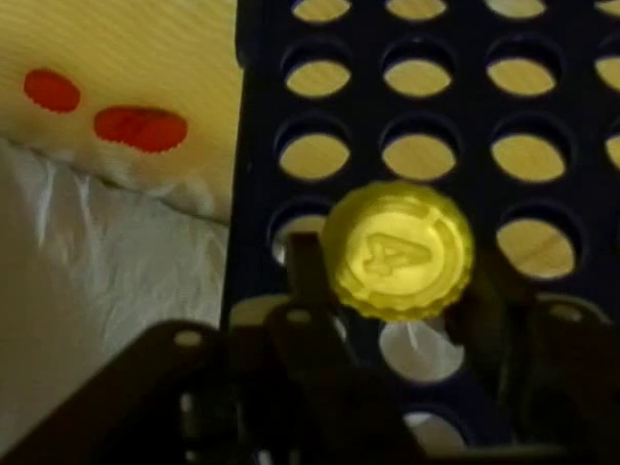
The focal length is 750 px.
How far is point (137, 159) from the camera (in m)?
0.483
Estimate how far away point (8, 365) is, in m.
0.492
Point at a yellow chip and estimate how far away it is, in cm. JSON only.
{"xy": [398, 236], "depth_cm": 15.7}
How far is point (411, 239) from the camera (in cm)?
15.7
